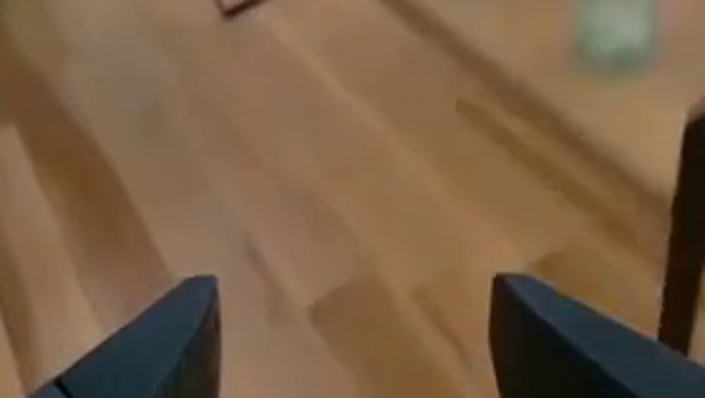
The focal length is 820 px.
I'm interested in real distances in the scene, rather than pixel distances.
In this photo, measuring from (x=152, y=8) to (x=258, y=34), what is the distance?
9.9cm

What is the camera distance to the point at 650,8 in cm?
22.5

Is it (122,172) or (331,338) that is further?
(122,172)

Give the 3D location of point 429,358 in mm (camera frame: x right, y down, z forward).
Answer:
(32, 68, 353)

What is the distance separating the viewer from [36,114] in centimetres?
52.1

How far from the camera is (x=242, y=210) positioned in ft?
1.408

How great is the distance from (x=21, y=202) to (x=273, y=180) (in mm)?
154

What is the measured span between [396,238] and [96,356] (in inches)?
12.76

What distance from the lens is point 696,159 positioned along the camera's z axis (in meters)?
0.180

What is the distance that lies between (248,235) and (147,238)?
5.7 cm

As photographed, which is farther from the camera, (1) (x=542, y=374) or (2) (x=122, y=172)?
(2) (x=122, y=172)

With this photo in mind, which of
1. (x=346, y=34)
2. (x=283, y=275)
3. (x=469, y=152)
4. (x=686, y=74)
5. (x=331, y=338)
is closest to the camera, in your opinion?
(x=686, y=74)

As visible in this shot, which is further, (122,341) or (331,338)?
(331,338)

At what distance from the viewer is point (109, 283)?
41.1cm

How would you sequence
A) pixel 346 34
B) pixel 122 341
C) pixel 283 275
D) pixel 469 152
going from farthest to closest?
pixel 346 34, pixel 469 152, pixel 283 275, pixel 122 341

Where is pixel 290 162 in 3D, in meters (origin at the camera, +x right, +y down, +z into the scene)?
(-0.035, -0.020, 0.448)

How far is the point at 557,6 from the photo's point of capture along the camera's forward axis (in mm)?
261

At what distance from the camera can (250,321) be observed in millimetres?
381

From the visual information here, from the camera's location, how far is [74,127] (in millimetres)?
505

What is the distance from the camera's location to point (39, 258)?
1.415 feet

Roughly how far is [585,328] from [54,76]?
1.709 ft

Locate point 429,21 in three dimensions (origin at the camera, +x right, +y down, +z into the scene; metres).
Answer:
(0.025, -0.059, 0.272)
